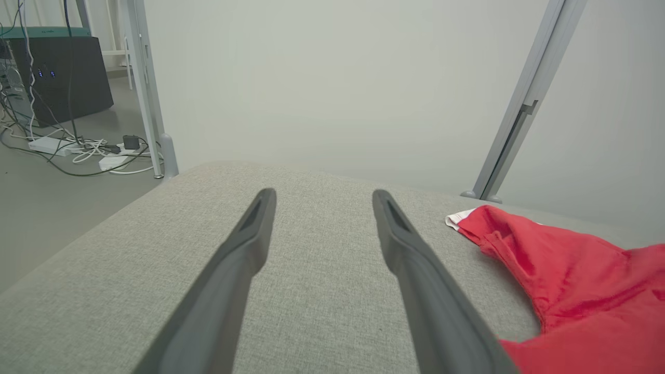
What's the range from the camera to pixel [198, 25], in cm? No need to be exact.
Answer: It's roughly 64 cm from the lens.
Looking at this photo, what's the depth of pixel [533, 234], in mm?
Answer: Somewhere near 267 mm.
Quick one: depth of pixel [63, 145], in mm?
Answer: I'd estimate 1100 mm.
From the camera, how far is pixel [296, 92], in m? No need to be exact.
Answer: About 0.67 m from the camera.
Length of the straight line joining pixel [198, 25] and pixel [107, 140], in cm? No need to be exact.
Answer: About 110 cm.
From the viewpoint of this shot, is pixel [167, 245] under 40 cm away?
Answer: Yes
